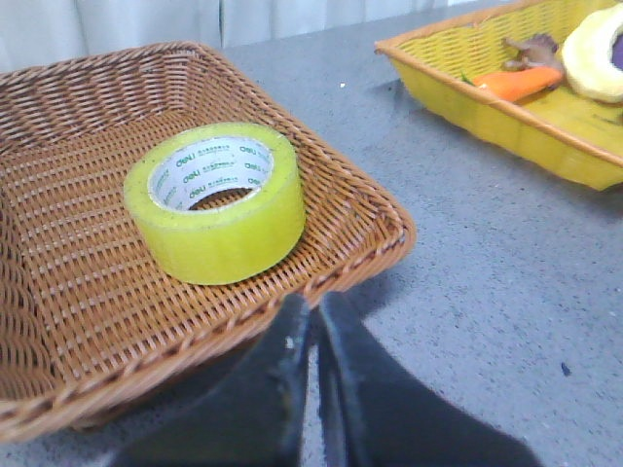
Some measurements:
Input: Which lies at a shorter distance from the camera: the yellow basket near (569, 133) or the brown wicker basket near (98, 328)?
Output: The brown wicker basket
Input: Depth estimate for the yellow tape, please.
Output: 27.4 centimeters
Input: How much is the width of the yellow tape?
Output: 10.1 centimeters
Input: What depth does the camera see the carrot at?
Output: 47.9 centimeters
